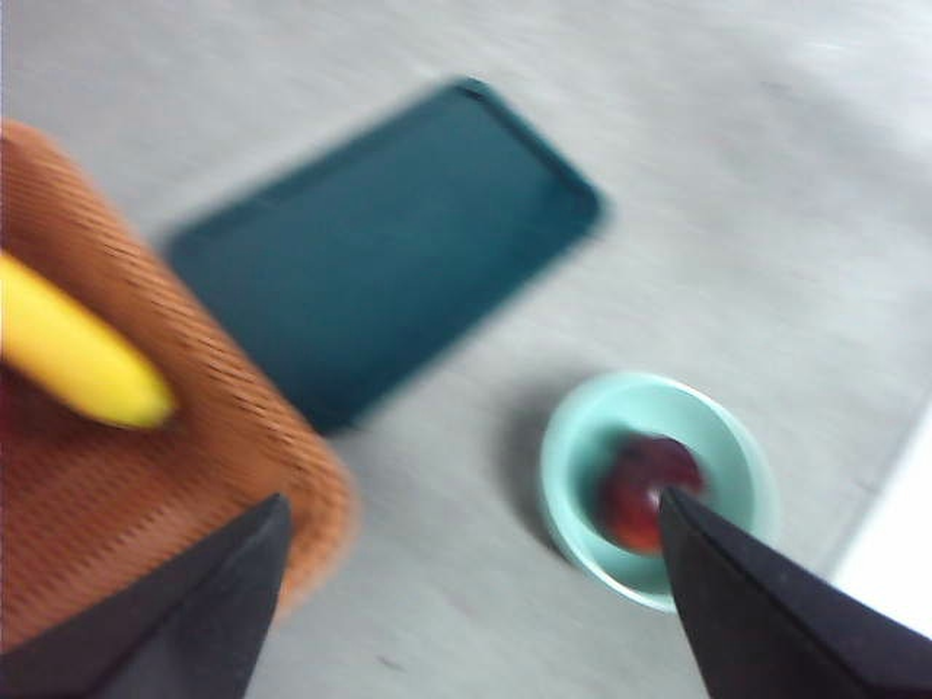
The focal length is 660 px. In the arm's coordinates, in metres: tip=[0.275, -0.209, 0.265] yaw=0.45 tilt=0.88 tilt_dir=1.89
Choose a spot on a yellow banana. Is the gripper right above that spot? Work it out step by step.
Yellow banana: at (56, 342)
Spot straight below the gripper: (403, 646)
Error right in the picture: about -0.169 m
Error up in the picture: about 0.118 m
Picture right, in the arm's axes = (cos(yaw), sin(yaw)) = (cos(0.45), sin(0.45)) = (0.900, 0.435)
Picture up, in the arm's axes = (-sin(yaw), cos(yaw)) = (-0.435, 0.900)
Move = error right * picture right + error up * picture up = -0.169 * (0.900, 0.435) + 0.118 * (-0.435, 0.900) = (-0.203, 0.033) m
Goal = tip + move = (0.275, -0.209) + (-0.203, 0.033) = (0.072, -0.176) m
Length of the move = sqrt((-0.203)^2 + 0.033^2) = 0.206 m
Lined up (within 0.02 m)? 0.206 >= 0.02, so no
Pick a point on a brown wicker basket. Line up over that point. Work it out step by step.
Brown wicker basket: at (105, 503)
Spot straight below the gripper: (403, 646)
Error right in the picture: about -0.147 m
Error up in the picture: about 0.059 m
Picture right, in the arm's axes = (cos(yaw), sin(yaw)) = (cos(0.45), sin(0.45)) = (0.900, 0.435)
Picture up, in the arm's axes = (-sin(yaw), cos(yaw)) = (-0.435, 0.900)
Move = error right * picture right + error up * picture up = -0.147 * (0.900, 0.435) + 0.059 * (-0.435, 0.900) = (-0.158, -0.011) m
Goal = tip + move = (0.275, -0.209) + (-0.158, -0.011) = (0.117, -0.220) m
Length of the move = sqrt((-0.158)^2 + (-0.011)^2) = 0.158 m
Already lined up (within 0.02 m)? 0.158 >= 0.02, so no
